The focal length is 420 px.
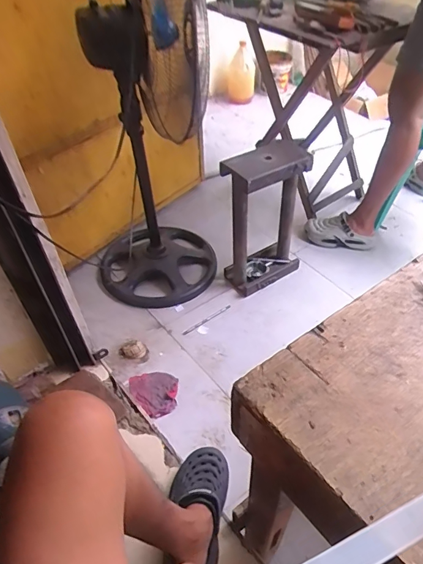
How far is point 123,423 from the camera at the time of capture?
3.359 ft

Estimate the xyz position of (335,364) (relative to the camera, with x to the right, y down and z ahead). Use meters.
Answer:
(0.156, 0.103, 0.503)

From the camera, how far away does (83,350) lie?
1.135m

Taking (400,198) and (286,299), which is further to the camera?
(400,198)

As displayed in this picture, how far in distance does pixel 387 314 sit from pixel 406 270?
0.341ft

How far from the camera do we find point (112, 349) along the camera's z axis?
1.394 m

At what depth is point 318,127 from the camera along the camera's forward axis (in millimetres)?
1971

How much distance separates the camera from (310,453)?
1.368ft

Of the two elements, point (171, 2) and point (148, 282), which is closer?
point (171, 2)

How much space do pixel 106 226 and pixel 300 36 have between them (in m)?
0.888

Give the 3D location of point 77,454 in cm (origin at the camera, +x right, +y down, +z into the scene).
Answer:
(-13.6, 17.7, 42.3)

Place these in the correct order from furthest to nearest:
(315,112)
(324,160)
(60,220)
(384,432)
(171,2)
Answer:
(324,160)
(315,112)
(60,220)
(171,2)
(384,432)

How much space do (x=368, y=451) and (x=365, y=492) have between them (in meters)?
0.047

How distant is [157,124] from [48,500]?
106.2 cm

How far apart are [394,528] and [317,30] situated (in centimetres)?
134.9

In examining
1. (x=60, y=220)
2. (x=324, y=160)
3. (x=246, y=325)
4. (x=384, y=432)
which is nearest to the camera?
(x=384, y=432)

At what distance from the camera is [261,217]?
5.694 ft

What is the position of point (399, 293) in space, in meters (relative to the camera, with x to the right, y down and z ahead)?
(0.274, 0.017, 0.589)

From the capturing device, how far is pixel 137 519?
1.849ft

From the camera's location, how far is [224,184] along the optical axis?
2007 mm

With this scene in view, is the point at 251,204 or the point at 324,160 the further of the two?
the point at 324,160

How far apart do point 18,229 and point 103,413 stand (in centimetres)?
51.6

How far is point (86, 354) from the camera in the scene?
3.743 feet
